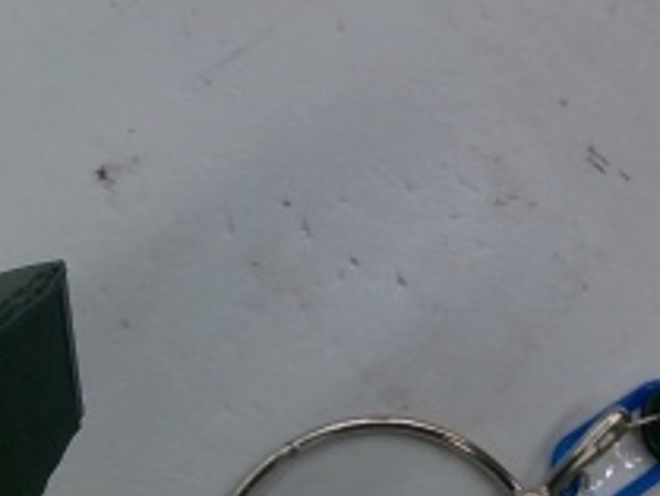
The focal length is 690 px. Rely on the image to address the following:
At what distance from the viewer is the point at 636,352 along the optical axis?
7.40 inches

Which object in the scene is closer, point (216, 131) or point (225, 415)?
point (225, 415)

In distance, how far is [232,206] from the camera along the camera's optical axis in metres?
0.192

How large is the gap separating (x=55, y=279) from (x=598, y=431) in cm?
14.4

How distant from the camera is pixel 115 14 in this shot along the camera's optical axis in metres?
0.210

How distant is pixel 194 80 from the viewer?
0.205 m

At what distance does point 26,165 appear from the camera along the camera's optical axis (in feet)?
0.629

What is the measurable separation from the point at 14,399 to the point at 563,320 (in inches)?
5.93

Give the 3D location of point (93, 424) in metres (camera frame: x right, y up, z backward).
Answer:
(-0.059, -0.044, -0.171)

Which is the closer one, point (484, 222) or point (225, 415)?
point (225, 415)

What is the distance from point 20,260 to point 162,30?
0.266ft

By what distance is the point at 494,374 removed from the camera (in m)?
0.183

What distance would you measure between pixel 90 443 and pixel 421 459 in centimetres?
8.3

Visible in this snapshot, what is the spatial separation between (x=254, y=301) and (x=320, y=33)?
0.088 metres

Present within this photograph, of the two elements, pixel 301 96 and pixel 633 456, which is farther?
pixel 301 96

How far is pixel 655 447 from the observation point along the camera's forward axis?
177 mm

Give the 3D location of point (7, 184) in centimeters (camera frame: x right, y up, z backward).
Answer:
(-8.9, 1.7, -18.9)

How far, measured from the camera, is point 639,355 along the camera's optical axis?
0.616ft

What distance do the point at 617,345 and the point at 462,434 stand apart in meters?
0.051

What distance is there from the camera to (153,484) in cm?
16.7

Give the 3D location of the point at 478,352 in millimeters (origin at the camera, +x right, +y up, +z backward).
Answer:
(40, -28, -184)
